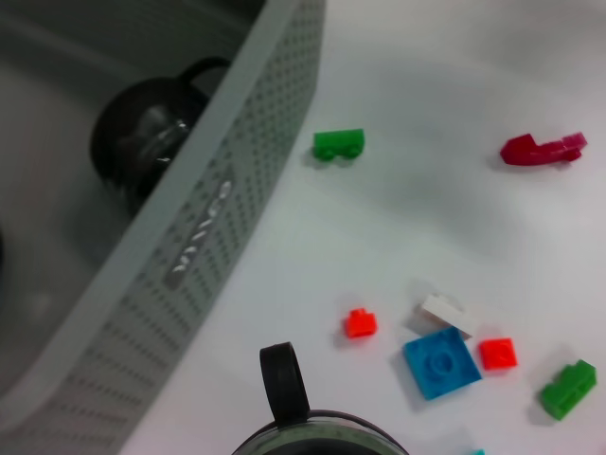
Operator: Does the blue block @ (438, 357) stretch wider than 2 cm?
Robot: Yes.
